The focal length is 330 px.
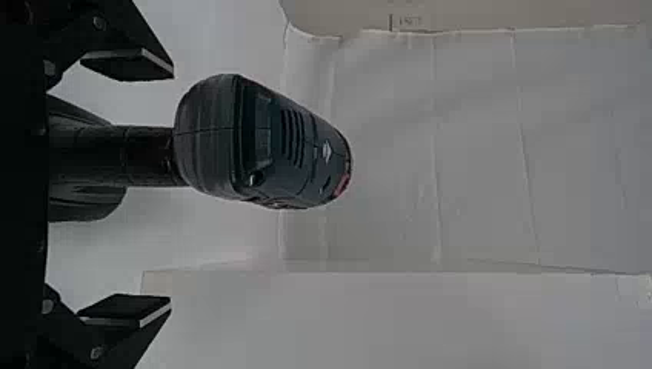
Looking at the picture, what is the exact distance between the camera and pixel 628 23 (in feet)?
3.047

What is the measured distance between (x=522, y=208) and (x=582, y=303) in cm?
66.9

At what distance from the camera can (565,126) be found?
88.1cm

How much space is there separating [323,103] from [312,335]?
765mm

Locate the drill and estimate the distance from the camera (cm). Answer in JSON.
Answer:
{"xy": [265, 145], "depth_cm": 11.3}

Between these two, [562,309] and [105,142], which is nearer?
[105,142]

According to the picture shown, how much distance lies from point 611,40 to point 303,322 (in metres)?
1.172

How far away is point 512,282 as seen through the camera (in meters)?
0.258

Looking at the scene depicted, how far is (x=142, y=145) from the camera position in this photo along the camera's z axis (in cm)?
15.0

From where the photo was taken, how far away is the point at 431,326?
25.7 cm

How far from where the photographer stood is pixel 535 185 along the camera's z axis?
2.803 feet

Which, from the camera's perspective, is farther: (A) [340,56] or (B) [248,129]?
(A) [340,56]

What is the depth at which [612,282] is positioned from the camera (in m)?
0.253

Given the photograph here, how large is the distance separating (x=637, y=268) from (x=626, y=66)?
543 millimetres

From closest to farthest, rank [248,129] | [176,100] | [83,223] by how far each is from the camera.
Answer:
[248,129] < [83,223] < [176,100]

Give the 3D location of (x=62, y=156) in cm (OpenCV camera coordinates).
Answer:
(-12.0, -1.4, 15.0)

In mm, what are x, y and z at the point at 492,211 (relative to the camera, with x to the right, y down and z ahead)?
(430, 63, 848)

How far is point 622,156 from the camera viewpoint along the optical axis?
0.855m
